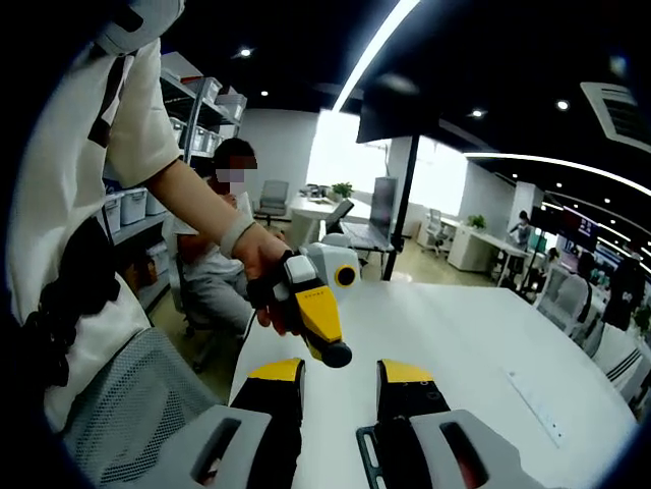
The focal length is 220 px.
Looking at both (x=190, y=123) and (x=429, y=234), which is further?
(x=429, y=234)

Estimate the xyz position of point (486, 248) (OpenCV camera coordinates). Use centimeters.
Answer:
(299.3, -19.8, 353.1)

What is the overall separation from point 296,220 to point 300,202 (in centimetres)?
43.7

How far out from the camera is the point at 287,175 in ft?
13.350

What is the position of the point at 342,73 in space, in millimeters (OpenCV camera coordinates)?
(98, -2880, 2462)

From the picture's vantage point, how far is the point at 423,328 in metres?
0.510

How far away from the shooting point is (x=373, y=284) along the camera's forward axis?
2.324 ft

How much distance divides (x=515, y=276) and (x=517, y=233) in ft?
3.077

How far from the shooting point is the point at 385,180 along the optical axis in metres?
0.864

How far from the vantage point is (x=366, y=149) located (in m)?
4.078

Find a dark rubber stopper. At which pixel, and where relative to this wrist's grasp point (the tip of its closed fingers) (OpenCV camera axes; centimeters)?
[336, 355], offset (-0.4, -0.1, 0.0)

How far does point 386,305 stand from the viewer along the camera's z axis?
594 millimetres

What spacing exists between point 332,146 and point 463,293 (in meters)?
4.072

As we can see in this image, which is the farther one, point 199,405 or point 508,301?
point 508,301

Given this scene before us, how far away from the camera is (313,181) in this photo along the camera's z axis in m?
4.189

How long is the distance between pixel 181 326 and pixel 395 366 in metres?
1.560

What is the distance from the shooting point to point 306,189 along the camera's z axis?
373.6cm

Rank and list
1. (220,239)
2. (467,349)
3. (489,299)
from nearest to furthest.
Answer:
1. (220,239)
2. (467,349)
3. (489,299)
